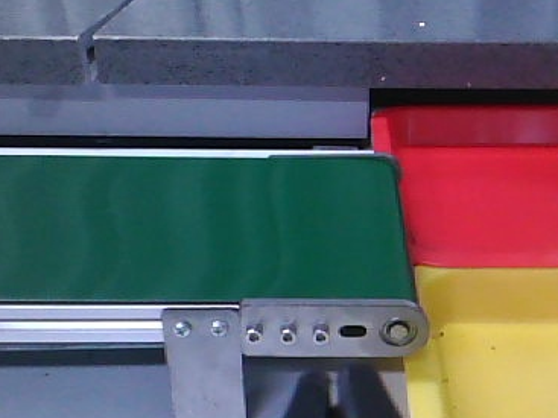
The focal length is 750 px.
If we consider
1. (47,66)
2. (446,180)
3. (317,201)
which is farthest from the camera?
(47,66)

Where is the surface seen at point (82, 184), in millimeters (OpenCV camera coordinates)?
(-109, -13, 429)

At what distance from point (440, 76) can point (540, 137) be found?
103mm

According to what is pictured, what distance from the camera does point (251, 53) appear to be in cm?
59.4

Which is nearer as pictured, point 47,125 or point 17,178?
point 17,178

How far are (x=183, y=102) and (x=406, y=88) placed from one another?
186 mm

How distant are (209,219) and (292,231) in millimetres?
45

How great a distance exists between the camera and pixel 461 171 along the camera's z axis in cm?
58.1

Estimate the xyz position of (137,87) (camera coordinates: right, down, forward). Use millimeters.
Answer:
(-115, -100, 627)

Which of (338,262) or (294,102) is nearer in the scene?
(338,262)

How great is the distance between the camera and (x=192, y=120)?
2.115ft

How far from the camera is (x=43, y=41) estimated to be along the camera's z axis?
1.966 feet

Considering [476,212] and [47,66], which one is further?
[47,66]

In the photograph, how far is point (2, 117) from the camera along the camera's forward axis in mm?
657

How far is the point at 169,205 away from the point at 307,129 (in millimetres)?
259

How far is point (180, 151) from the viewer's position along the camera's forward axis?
0.615 metres

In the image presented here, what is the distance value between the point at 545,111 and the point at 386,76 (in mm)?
135

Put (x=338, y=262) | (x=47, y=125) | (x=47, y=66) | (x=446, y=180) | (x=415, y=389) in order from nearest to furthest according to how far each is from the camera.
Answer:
1. (x=415, y=389)
2. (x=338, y=262)
3. (x=446, y=180)
4. (x=47, y=66)
5. (x=47, y=125)

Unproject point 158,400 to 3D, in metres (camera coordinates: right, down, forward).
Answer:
(-0.058, 0.094, 0.371)

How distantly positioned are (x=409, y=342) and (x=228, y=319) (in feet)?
0.257

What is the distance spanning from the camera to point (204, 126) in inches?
25.47

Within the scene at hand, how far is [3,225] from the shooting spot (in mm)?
389

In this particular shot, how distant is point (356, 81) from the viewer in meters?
0.596
